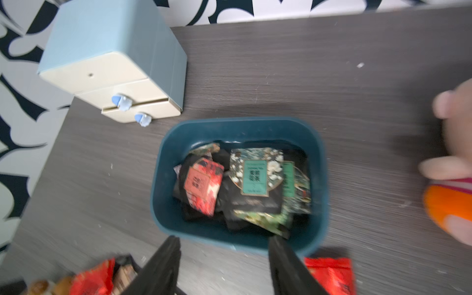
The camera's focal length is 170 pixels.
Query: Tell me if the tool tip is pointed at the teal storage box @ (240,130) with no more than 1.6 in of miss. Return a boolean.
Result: True
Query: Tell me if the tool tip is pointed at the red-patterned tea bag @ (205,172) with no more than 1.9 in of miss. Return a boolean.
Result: False
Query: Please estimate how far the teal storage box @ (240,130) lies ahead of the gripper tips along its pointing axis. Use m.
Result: ~0.191 m.
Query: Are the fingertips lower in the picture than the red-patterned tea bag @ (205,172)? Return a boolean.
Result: True.
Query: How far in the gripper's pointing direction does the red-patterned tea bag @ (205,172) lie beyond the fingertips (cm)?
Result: ~15.5 cm.
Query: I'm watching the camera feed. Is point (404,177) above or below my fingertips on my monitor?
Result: Above.
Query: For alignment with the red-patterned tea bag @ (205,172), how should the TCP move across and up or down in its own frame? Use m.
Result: Left 0.038 m and down 0.061 m.
